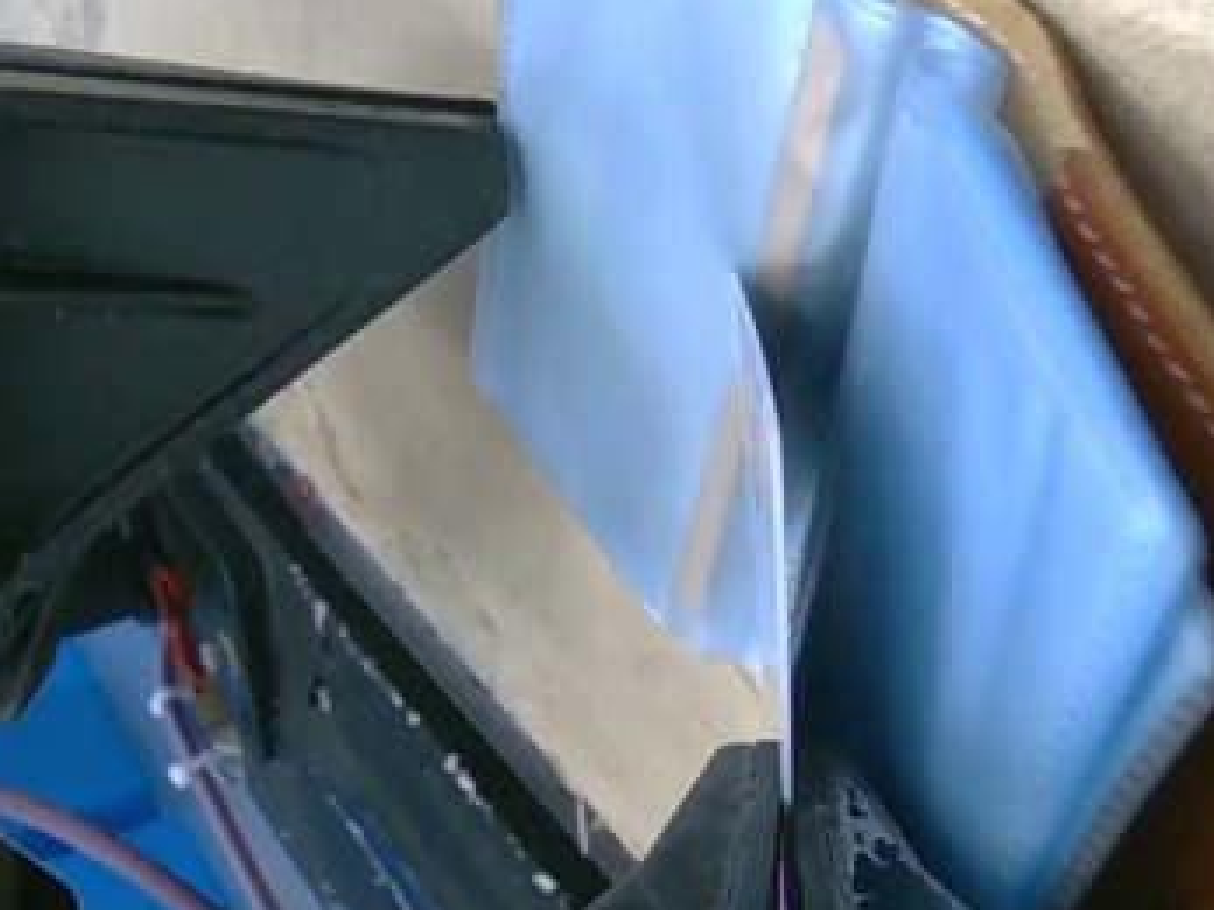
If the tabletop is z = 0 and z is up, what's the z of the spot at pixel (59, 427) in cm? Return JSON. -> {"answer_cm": 6.9}
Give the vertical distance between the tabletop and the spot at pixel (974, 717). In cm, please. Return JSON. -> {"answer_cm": 2.2}
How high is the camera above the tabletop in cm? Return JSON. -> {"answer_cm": 9.8}
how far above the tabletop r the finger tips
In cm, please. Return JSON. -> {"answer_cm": 2.8}
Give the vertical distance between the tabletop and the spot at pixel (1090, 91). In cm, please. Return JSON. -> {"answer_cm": 0.0}
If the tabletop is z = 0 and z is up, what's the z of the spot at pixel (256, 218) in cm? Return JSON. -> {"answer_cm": 4.2}
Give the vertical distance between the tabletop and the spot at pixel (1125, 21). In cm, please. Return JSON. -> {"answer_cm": 0.0}
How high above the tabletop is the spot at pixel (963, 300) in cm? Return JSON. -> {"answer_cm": 1.5}
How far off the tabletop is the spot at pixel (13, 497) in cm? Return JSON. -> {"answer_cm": 7.6}
